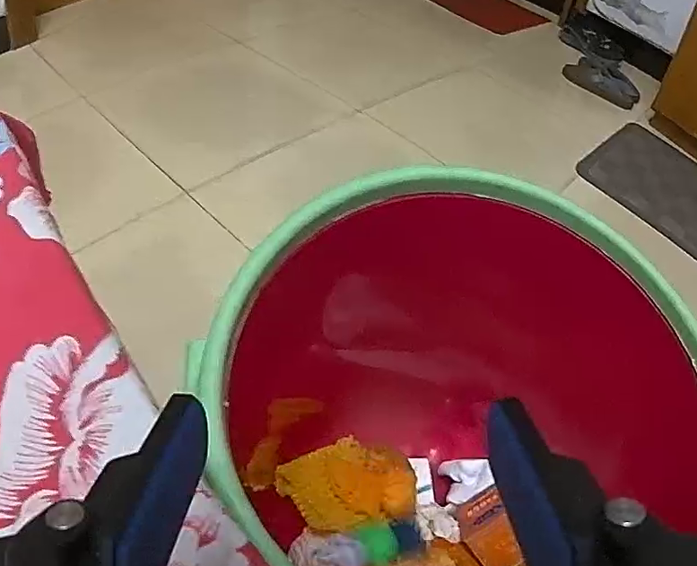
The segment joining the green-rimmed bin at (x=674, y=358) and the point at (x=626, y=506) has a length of twenty-one centimetres.
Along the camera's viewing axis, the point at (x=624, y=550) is seven centimetres out.
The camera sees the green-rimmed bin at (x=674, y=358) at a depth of twenty-five centimetres.
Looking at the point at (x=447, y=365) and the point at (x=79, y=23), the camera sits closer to the point at (x=447, y=365).
